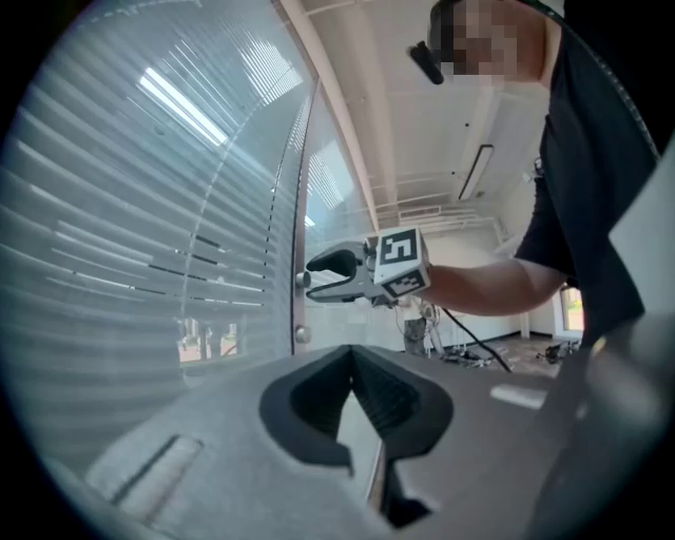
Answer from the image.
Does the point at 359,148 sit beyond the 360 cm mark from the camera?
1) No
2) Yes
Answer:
1) No
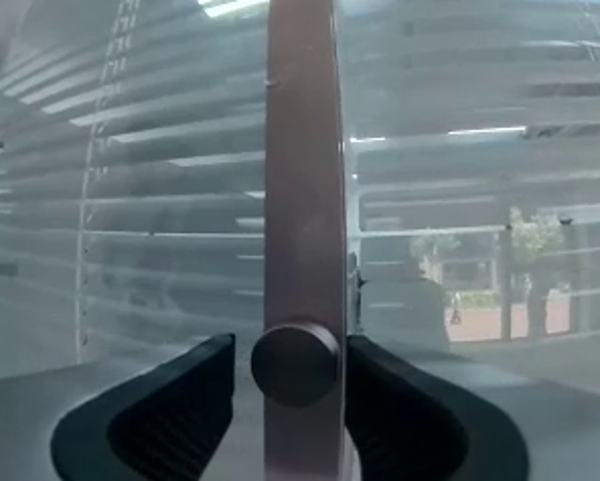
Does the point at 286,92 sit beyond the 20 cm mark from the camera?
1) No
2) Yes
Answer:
1) No
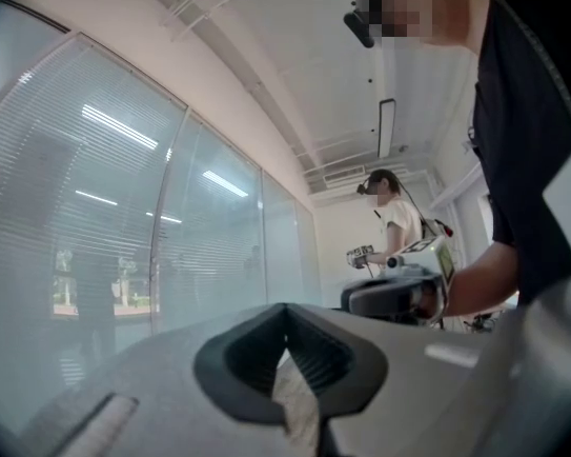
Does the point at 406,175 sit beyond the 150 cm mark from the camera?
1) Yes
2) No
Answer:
1) Yes
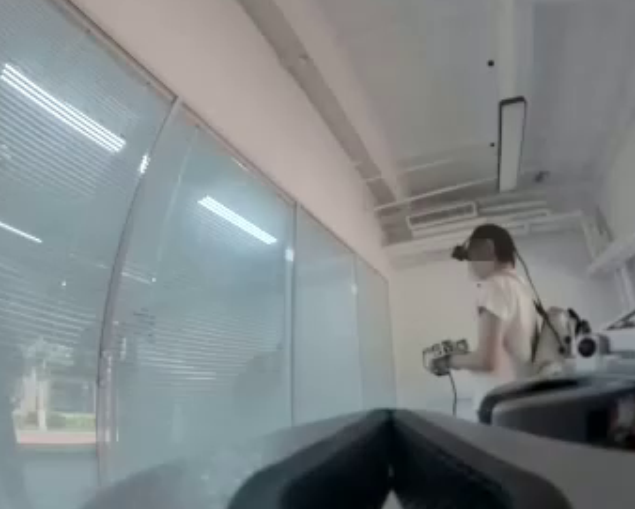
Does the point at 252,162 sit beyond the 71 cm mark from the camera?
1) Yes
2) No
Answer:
1) Yes
